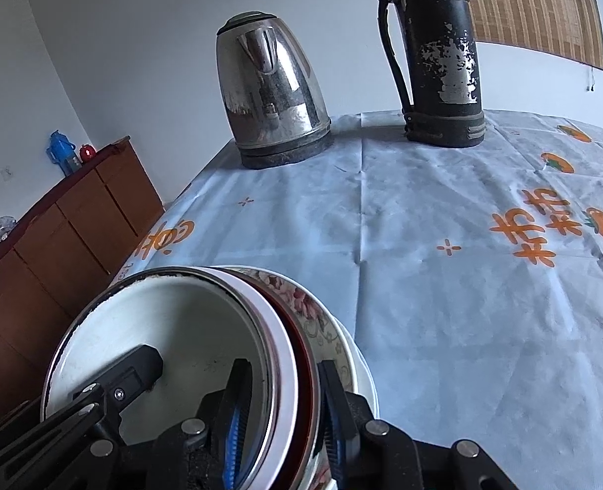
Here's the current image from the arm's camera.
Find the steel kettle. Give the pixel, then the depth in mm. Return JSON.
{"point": [268, 92], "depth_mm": 403}
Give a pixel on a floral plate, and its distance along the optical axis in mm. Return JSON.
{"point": [313, 315], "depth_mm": 153}
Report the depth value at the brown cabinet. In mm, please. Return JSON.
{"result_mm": 1363}
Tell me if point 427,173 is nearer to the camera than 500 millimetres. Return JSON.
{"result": true}
